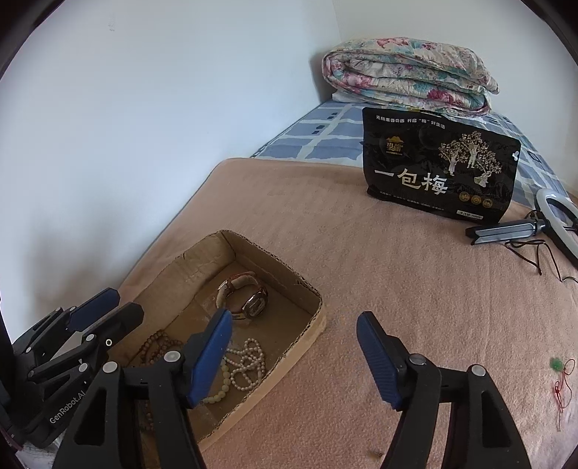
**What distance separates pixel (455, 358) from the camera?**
16.3 cm

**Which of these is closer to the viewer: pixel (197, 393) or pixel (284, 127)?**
pixel (197, 393)

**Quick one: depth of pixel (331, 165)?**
44.6 cm

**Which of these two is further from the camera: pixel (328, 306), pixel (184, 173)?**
pixel (184, 173)

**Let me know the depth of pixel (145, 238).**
39.3 cm

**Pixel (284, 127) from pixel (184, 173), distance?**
42.6 cm

